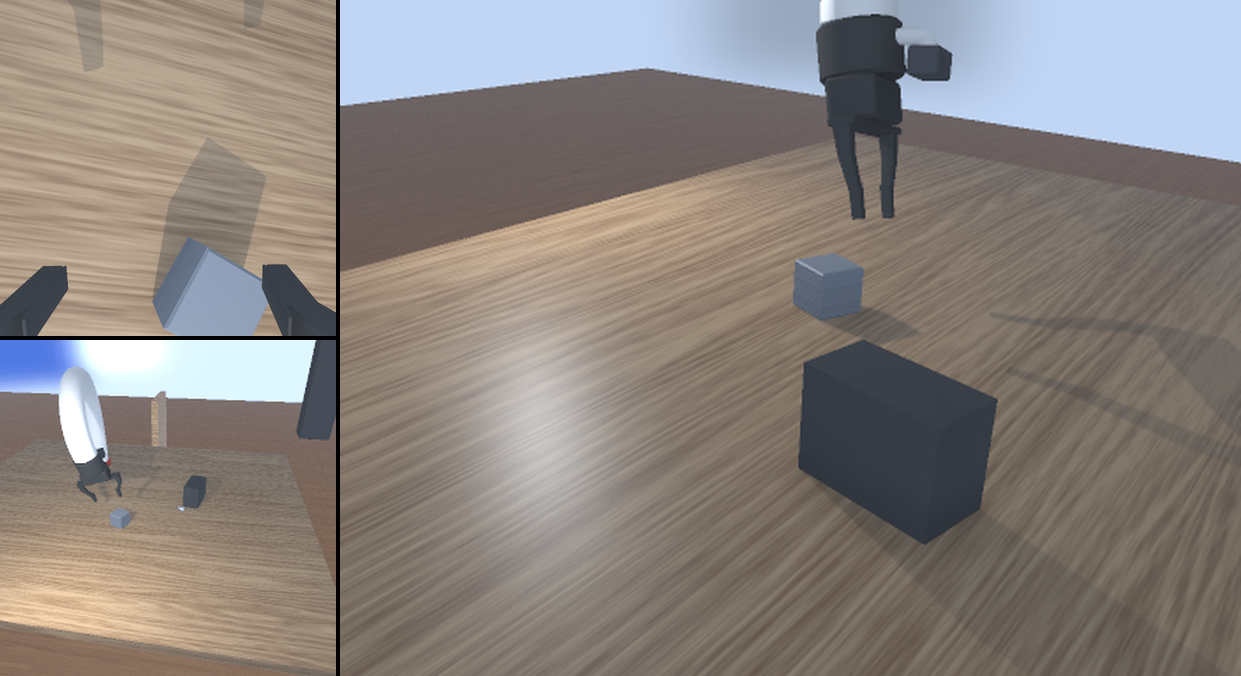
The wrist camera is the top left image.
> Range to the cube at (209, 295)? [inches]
The cube at (209, 295) appears at a camera distance of 6.1 inches.
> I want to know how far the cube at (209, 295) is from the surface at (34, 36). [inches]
The cube at (209, 295) and the surface at (34, 36) sit about 6.9 inches from each other.
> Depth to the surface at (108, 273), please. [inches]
The surface at (108, 273) lies at roughly 7.5 inches from the camera.
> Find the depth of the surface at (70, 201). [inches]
The z-distance from the camera to the surface at (70, 201) is 7.5 inches.
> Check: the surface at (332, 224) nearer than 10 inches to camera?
yes
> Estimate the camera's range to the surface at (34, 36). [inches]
The distance between the lens and the surface at (34, 36) is 7.6 inches.
